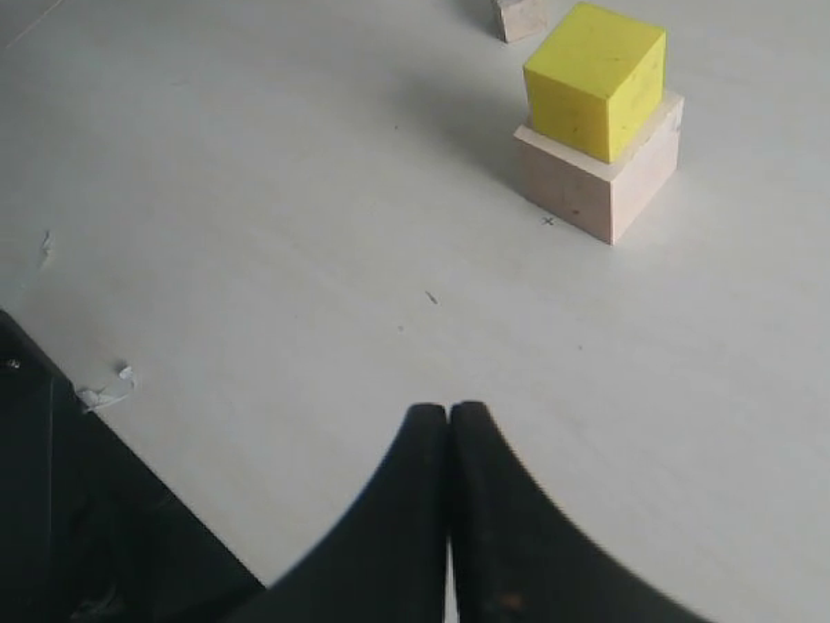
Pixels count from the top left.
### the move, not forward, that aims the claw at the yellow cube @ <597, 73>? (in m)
Right by 0.09m and up by 0.04m

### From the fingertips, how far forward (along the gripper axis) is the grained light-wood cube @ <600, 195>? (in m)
0.34m

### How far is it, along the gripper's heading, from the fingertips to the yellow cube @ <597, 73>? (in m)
0.30m

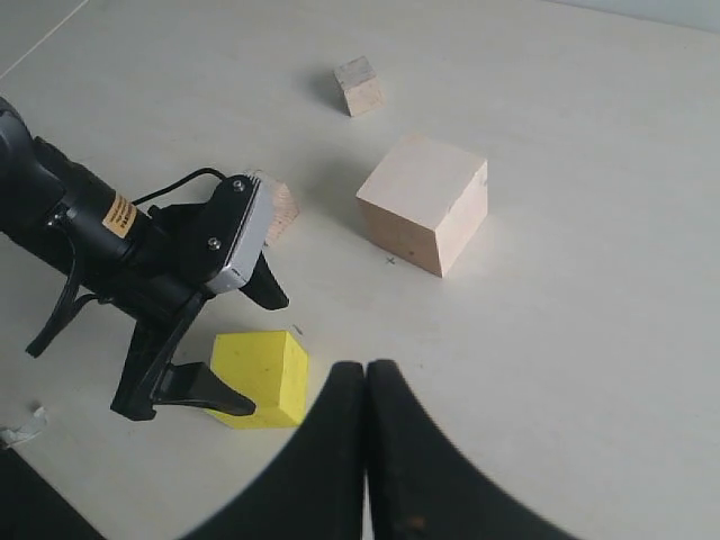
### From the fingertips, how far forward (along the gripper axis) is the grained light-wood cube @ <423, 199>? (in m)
0.33m

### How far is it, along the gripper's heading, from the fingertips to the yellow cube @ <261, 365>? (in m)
0.26m

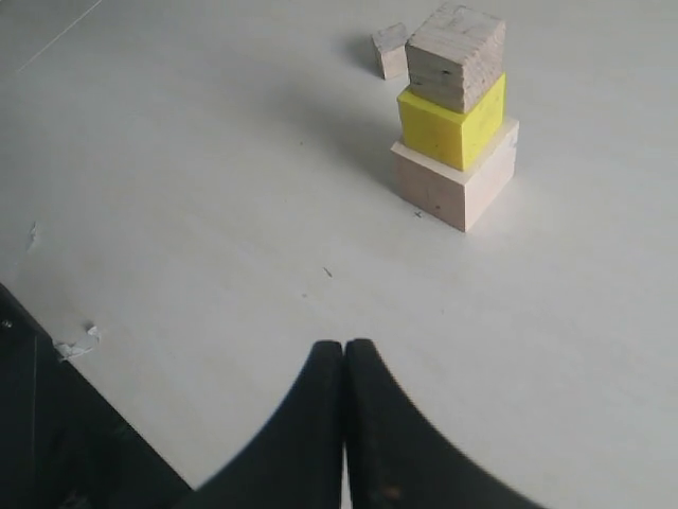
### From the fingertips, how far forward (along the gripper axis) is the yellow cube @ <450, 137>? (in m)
0.31m

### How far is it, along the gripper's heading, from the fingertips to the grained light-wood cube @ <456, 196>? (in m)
0.33m

